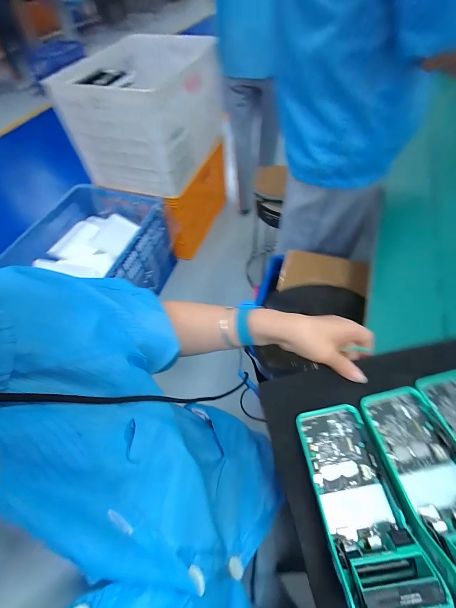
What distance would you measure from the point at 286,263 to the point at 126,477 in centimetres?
61.1

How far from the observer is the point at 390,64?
0.416 m

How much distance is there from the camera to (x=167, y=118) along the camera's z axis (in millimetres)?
960

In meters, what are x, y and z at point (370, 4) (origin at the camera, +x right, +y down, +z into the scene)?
(0.201, -0.421, 0.375)

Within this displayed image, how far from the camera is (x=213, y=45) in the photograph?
1.171 m

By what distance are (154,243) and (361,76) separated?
3.196ft

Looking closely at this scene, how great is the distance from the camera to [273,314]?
0.374 m

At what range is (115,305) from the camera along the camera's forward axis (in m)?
0.297

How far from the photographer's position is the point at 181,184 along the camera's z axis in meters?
1.141

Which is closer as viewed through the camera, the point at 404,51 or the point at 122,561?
the point at 122,561

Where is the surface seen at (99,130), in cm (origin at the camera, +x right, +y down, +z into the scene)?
(-49.6, -67.2, 104.5)

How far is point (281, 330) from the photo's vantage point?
36.4 cm

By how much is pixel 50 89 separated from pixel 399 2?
1122 mm

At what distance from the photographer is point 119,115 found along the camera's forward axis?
98.1 cm

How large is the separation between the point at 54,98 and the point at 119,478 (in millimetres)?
1308

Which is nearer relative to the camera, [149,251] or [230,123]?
[149,251]

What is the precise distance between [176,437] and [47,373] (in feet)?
0.448

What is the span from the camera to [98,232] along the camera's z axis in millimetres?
1336

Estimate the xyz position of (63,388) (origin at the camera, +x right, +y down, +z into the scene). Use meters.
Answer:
(-0.130, 0.067, 0.216)

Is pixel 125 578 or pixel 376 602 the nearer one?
pixel 125 578

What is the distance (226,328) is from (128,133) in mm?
1006

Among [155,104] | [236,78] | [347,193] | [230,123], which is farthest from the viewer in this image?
[230,123]

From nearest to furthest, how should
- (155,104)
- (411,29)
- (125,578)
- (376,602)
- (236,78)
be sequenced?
(125,578) < (376,602) < (411,29) < (155,104) < (236,78)
